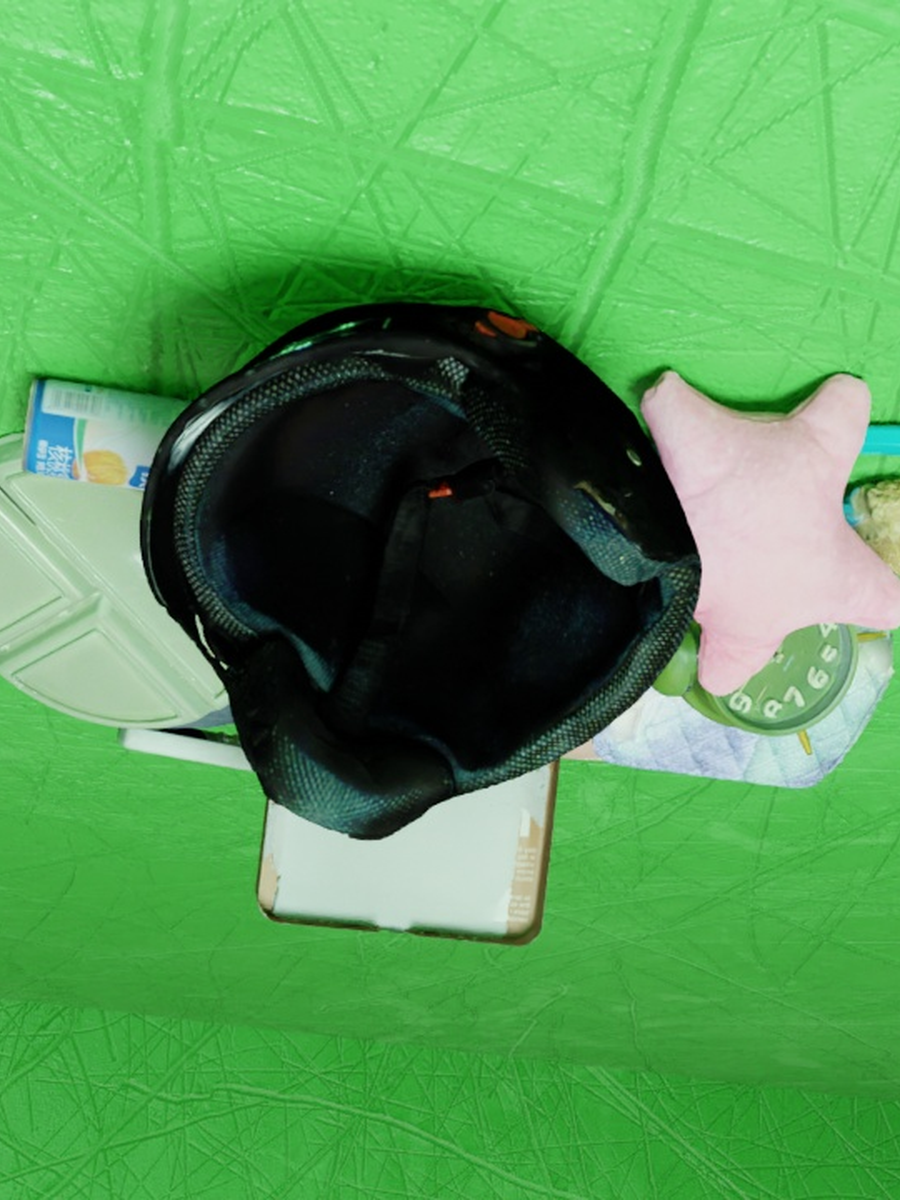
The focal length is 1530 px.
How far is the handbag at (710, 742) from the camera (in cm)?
106.1
